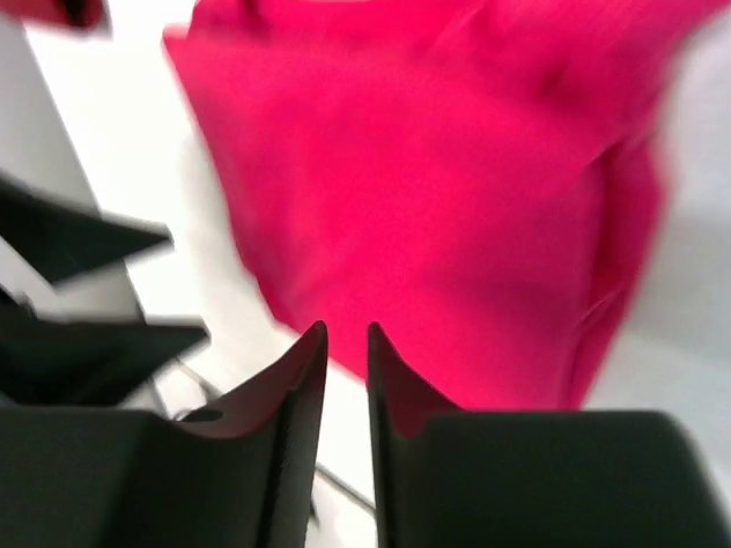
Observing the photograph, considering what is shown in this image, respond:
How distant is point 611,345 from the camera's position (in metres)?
0.180

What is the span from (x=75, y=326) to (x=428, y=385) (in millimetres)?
178

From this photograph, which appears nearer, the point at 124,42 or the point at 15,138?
the point at 124,42

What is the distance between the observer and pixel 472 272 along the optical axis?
0.194m

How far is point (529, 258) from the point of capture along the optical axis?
0.174m

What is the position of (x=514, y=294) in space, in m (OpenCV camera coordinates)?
(0.061, 0.008, 0.187)

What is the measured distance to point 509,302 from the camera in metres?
0.190

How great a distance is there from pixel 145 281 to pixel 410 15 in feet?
1.618

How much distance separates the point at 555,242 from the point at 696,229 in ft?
0.145

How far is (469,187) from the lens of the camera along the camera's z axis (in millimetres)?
178

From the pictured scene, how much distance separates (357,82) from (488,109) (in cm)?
5.5

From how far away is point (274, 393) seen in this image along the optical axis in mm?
86

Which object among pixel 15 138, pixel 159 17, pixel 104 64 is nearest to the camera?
pixel 159 17

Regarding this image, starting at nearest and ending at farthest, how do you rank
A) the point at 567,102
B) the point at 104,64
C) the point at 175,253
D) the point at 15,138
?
the point at 567,102 < the point at 104,64 < the point at 175,253 < the point at 15,138

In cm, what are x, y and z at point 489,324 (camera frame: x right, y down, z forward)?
(5.6, 2.3, 20.2)

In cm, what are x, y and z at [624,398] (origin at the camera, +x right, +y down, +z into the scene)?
(11.4, 5.5, 19.7)

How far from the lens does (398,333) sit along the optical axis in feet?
0.794

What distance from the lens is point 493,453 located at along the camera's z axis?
0.031 m

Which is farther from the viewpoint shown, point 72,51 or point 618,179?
point 72,51

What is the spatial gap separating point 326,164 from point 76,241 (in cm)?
16.8

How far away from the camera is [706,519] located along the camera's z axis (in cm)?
2.9

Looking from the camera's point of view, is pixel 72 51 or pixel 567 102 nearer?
pixel 567 102

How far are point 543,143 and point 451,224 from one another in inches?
1.97
